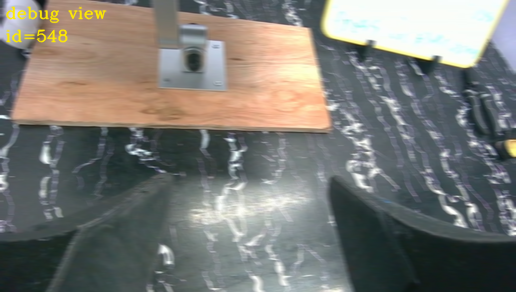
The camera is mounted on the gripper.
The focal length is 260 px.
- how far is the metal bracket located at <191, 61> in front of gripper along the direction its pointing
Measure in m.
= 0.242
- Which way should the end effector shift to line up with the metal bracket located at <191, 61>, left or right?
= left
